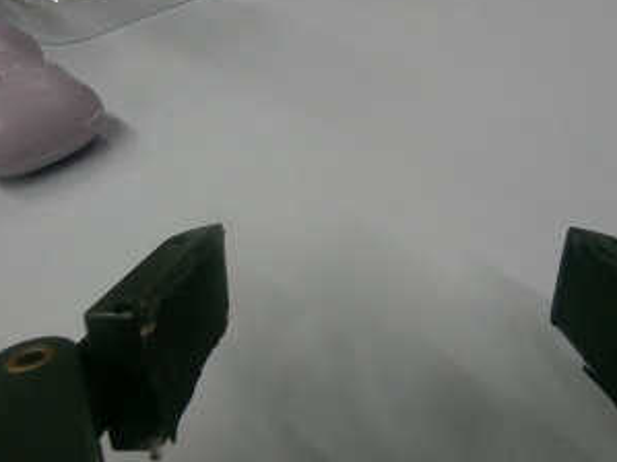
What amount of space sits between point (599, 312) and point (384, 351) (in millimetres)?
58

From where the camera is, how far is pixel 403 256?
0.470 feet

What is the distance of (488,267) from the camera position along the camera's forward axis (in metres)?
0.139

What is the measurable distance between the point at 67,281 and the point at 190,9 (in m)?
0.194

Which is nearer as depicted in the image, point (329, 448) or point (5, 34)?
point (329, 448)

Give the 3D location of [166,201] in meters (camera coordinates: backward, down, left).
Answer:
(-0.166, -0.011, 0.051)

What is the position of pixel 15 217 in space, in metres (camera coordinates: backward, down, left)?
(-0.164, -0.005, 0.101)

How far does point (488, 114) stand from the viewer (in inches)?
7.48

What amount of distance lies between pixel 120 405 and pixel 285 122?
5.68 inches

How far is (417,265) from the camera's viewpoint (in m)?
0.141

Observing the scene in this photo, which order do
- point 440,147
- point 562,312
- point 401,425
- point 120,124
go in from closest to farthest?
point 562,312 < point 401,425 < point 440,147 < point 120,124

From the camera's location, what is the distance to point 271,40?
24.0cm

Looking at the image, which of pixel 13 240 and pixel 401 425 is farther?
pixel 13 240

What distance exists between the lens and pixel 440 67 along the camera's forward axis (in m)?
0.216

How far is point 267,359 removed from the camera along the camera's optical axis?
12.3 cm

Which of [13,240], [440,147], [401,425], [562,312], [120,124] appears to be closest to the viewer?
[562,312]

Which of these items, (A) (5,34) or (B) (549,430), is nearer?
(B) (549,430)

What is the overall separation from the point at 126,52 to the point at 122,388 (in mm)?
217

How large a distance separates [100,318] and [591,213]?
15.6cm

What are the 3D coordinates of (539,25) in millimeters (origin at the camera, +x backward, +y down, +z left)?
(-241, -116, -130)

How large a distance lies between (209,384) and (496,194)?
0.115 meters

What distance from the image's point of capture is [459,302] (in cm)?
13.1

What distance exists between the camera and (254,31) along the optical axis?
0.814ft
